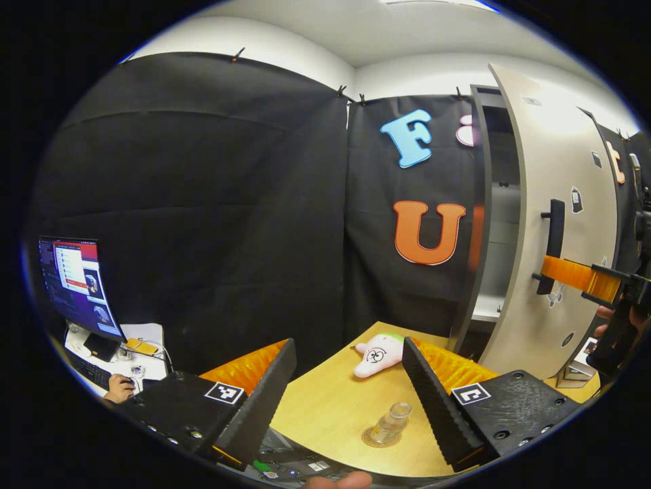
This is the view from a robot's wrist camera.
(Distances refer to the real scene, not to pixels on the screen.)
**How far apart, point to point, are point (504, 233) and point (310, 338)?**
Somewhere around 40.3 in.

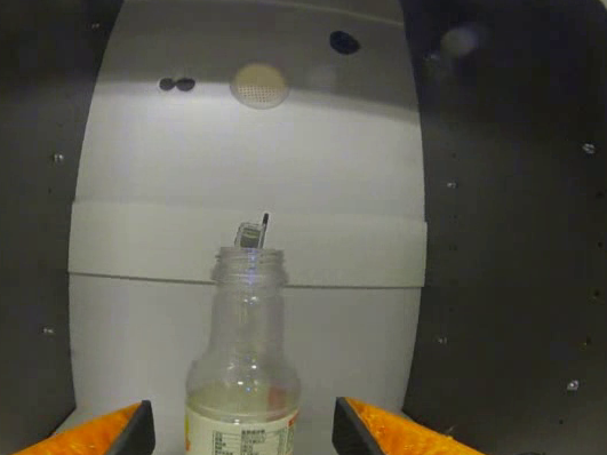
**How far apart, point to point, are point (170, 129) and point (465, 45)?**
Somewhere around 11.9 in.

